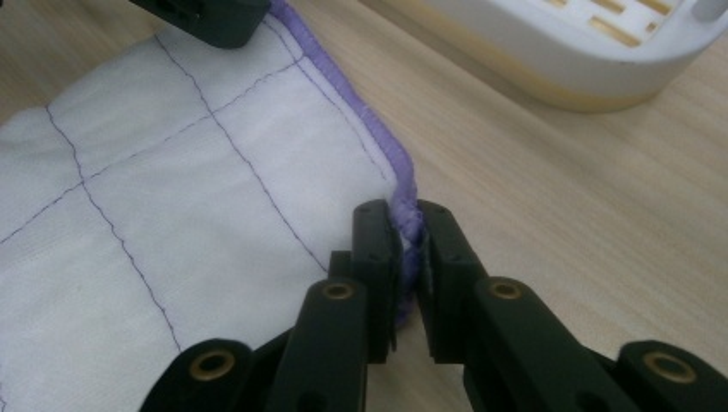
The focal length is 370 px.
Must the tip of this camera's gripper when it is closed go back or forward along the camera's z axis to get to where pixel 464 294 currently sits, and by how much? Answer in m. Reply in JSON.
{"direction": "back", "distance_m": 0.041}

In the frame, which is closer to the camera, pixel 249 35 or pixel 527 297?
pixel 527 297

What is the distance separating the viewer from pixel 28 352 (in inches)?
4.46

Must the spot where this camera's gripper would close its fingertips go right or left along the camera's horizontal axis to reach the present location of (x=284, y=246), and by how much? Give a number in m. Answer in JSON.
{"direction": "left", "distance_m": 0.029}

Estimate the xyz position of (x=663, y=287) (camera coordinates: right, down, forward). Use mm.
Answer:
(87, 24, 107)

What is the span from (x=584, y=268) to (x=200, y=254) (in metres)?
0.110

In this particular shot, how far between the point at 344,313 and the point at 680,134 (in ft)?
0.425

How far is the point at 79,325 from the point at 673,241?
16.9 centimetres

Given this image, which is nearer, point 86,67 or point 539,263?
point 539,263

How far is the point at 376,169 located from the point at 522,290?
4.8 cm

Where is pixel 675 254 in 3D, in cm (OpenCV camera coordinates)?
(9.3, 1.5, 11.0)

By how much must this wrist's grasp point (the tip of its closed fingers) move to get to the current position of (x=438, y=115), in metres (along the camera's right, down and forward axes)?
(0.017, -0.038, 0.017)

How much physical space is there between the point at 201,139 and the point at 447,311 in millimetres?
87

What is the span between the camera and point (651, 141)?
122 mm

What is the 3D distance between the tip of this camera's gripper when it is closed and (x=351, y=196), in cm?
2.0

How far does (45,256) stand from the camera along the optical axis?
4.01 inches

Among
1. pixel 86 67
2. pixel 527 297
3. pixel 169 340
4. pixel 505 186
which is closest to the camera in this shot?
pixel 527 297

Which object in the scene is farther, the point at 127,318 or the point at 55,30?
the point at 55,30

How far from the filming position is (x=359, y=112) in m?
0.112

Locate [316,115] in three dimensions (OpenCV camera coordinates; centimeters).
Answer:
(-1.4, -2.7, 11.2)

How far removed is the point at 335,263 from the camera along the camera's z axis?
81 mm

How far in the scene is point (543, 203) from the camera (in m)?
0.118

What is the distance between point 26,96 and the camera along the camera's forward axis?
144 millimetres

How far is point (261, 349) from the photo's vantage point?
61 millimetres

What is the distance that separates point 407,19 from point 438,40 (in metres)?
0.015

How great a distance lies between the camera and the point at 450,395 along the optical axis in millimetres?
102

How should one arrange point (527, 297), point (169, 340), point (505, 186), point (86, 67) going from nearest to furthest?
point (527, 297) < point (169, 340) < point (505, 186) < point (86, 67)
